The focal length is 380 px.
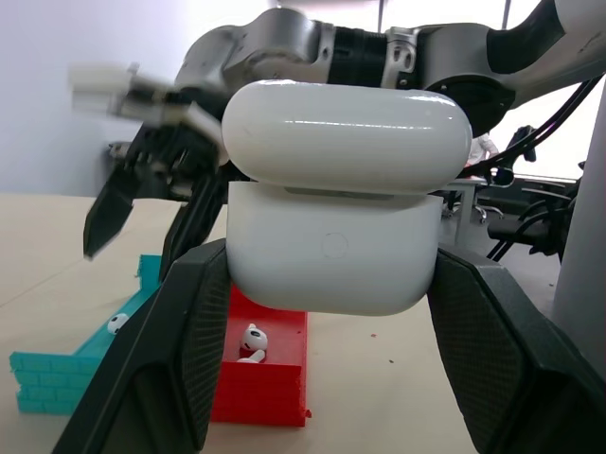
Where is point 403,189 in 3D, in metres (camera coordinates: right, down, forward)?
(0.022, -0.008, 0.079)

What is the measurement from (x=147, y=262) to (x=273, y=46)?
0.659 ft

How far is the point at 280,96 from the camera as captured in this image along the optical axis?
76 mm

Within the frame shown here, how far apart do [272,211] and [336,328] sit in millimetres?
236

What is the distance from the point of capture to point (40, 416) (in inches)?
7.86

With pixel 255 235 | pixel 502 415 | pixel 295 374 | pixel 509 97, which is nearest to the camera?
pixel 502 415

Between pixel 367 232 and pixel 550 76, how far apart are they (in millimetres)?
260

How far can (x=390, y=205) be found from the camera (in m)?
0.084

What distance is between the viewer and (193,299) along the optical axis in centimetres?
6.8

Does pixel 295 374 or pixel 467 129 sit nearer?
pixel 467 129

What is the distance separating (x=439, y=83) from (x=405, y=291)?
23.6cm

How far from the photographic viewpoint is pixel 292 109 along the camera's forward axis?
2.93 inches

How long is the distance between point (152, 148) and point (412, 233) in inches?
7.66

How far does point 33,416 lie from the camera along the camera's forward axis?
7.84 inches

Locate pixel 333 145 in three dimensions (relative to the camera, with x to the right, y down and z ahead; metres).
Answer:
(0.006, -0.017, 0.074)

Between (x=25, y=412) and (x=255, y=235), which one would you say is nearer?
(x=255, y=235)

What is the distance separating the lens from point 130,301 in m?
0.305

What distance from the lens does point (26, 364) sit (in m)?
0.198

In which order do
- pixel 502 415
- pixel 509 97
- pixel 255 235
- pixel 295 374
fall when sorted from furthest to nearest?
1. pixel 509 97
2. pixel 295 374
3. pixel 255 235
4. pixel 502 415

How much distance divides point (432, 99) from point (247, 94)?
0.038m

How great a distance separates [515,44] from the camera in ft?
0.848

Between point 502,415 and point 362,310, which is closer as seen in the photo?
point 502,415

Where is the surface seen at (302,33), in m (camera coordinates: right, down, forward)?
(0.001, -0.138, 0.262)
